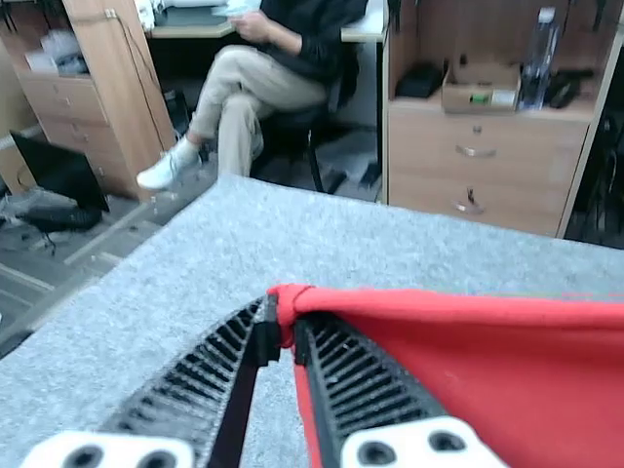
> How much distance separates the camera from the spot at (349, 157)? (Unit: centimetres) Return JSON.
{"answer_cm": 215.2}
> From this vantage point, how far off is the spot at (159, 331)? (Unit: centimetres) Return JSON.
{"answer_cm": 59.7}
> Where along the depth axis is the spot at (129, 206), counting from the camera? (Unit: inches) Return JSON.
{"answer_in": 85.8}
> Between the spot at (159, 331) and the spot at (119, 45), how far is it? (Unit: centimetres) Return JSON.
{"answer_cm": 176.2}
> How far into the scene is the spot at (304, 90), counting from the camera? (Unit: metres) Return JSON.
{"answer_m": 1.733}
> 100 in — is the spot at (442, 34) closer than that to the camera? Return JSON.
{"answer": true}
